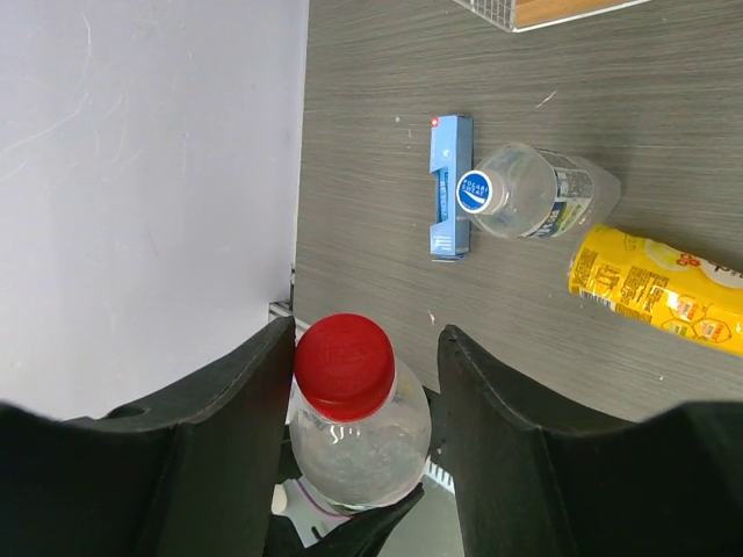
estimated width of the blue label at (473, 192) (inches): 1.0
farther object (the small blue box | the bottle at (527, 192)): small blue box
